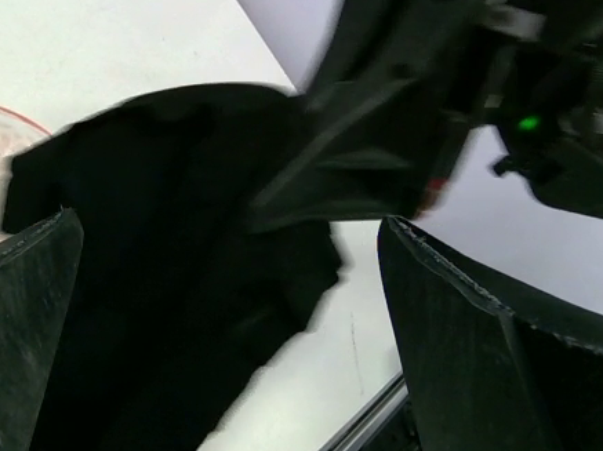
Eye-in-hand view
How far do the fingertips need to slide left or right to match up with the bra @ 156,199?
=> Looks like 2.4 centimeters to the left.
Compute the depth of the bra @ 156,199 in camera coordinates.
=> Its depth is about 17.1 centimeters.
